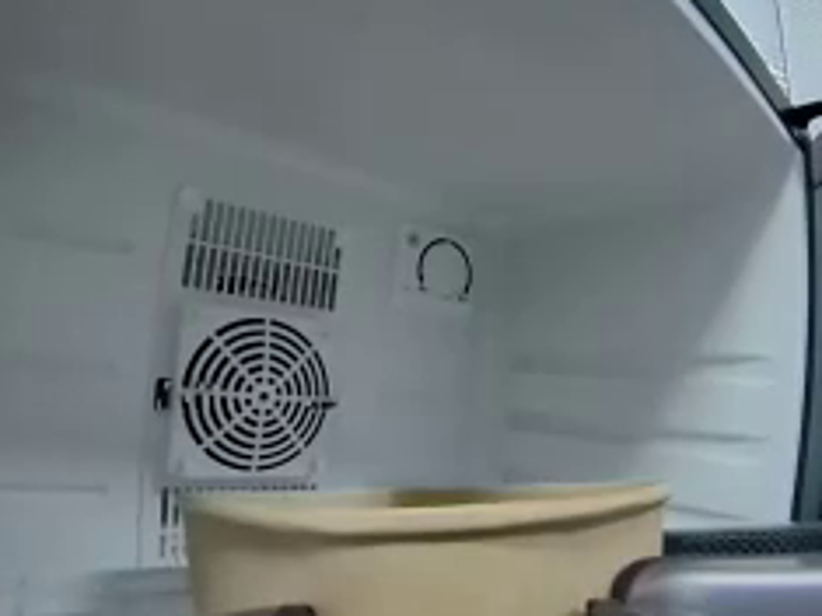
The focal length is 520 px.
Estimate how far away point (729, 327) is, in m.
0.256
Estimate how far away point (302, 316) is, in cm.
29.2
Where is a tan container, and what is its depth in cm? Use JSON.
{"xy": [449, 600], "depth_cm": 8.5}
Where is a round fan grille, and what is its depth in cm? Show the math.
Pixel: (257, 383)
Edges: (180, 395), (330, 395)
Size in the image = 330 - 180 = 150 px
Actual size ~ 8.1 cm
Depth = focal length * actual size / size in the image = 520 * 8.1 / 150 = 28.1 cm
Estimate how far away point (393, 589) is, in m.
0.084
